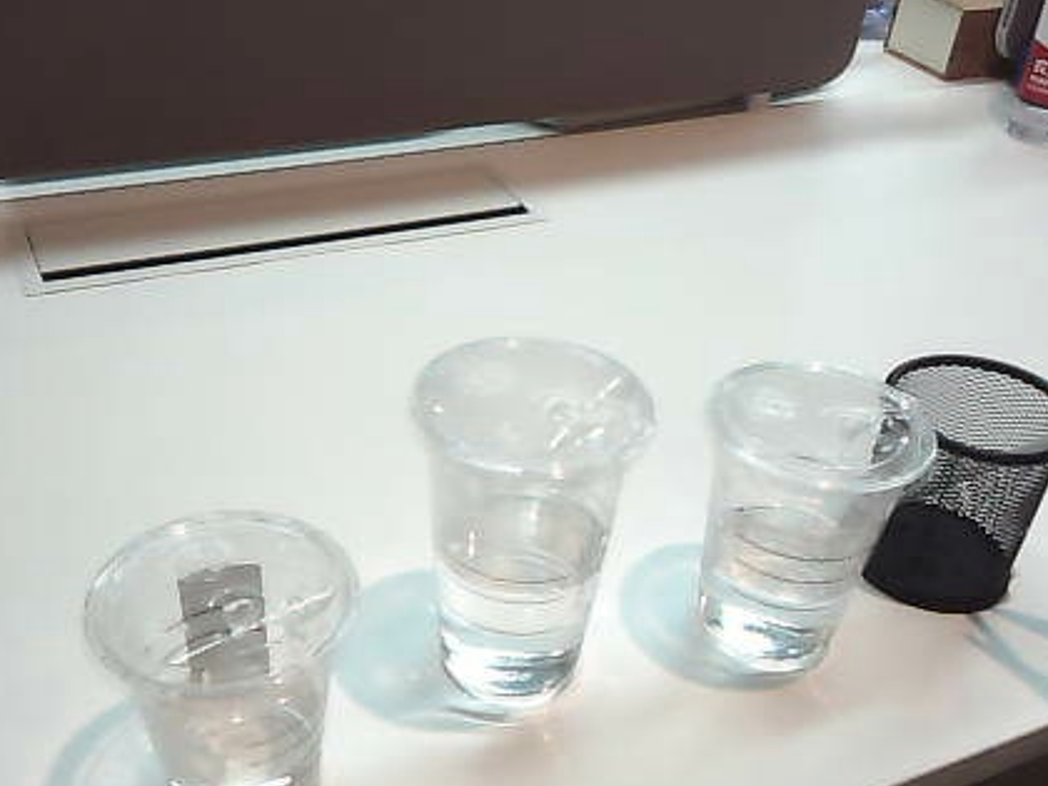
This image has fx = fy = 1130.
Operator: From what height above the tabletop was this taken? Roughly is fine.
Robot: 39cm.
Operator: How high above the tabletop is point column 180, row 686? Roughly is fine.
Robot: 10cm.
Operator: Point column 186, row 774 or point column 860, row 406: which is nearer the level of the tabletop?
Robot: Point column 186, row 774.
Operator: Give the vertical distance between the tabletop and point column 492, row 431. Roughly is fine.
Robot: 14cm.
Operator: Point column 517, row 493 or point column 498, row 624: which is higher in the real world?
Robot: Point column 517, row 493.
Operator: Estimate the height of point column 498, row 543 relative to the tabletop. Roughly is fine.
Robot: 10cm.
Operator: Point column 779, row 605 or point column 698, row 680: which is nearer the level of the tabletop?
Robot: Point column 698, row 680.
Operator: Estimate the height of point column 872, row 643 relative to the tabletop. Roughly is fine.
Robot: 0cm.
